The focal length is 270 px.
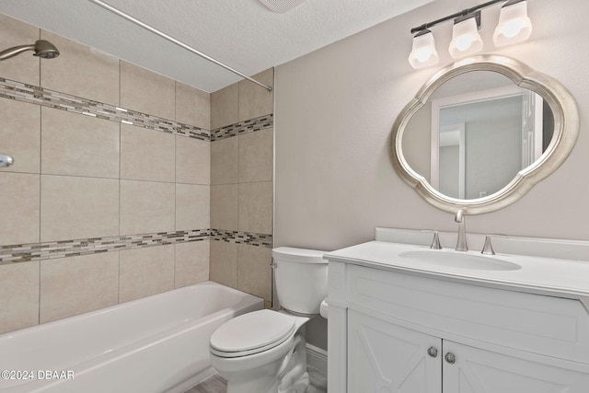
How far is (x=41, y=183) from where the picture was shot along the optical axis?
5.59 feet

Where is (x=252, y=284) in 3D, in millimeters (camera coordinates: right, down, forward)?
(-350, 738, 2279)

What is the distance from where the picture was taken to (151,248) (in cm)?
223

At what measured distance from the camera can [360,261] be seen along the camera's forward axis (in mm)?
1104

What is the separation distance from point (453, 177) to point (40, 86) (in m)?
2.48

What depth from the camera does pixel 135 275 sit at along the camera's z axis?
2.13m

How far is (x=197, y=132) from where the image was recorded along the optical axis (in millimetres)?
2568

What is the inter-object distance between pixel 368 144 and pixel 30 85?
2089 millimetres

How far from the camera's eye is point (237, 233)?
2393mm

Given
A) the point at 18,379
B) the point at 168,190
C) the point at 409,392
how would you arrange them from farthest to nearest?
1. the point at 168,190
2. the point at 18,379
3. the point at 409,392

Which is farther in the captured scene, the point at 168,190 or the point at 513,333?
the point at 168,190

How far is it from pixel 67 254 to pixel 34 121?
0.86m

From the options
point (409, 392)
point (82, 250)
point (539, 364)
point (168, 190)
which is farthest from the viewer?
point (168, 190)

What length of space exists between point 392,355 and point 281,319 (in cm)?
71

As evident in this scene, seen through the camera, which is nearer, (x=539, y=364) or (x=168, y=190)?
(x=539, y=364)

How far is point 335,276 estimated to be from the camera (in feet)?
3.94

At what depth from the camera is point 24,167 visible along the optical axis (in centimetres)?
164

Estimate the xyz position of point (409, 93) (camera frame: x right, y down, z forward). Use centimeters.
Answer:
(63, -57, 151)

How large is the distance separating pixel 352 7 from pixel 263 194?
1369mm

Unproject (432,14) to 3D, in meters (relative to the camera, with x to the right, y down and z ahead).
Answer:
(0.73, -0.96, 1.44)

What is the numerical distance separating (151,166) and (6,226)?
3.02ft

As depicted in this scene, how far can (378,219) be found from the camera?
161 cm

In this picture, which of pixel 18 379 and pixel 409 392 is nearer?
pixel 409 392
